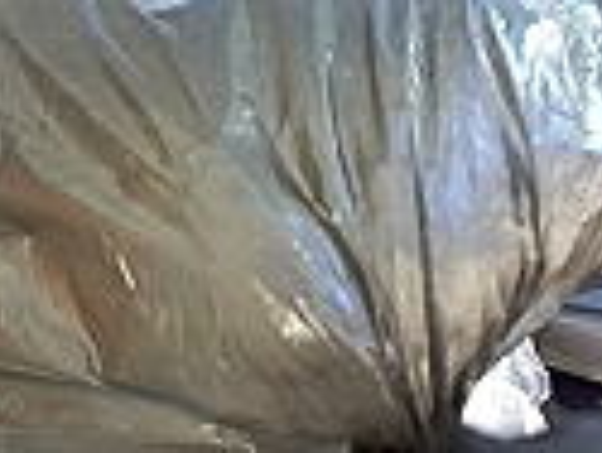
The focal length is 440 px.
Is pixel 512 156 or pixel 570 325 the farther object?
pixel 570 325

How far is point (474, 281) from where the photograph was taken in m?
0.13

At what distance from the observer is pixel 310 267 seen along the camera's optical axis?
0.399 ft

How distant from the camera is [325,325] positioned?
12.1cm

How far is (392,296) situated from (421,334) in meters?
0.01

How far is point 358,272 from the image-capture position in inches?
4.82

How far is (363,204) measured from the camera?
0.407 feet

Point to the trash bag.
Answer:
(209, 243)

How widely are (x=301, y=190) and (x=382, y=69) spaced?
4.3 centimetres

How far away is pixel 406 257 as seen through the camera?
0.404 ft

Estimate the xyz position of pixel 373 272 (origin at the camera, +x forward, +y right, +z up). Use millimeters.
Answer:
(123, 20, -13)

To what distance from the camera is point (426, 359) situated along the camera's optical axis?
0.12 m

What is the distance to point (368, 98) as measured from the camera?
5.04 inches

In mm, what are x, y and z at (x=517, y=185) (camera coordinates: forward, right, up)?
(131, 66, 12)

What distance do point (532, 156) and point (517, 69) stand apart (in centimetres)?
2.7

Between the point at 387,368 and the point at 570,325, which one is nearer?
the point at 387,368

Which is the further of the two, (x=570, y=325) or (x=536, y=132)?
(x=570, y=325)

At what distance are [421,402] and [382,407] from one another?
0.46 inches
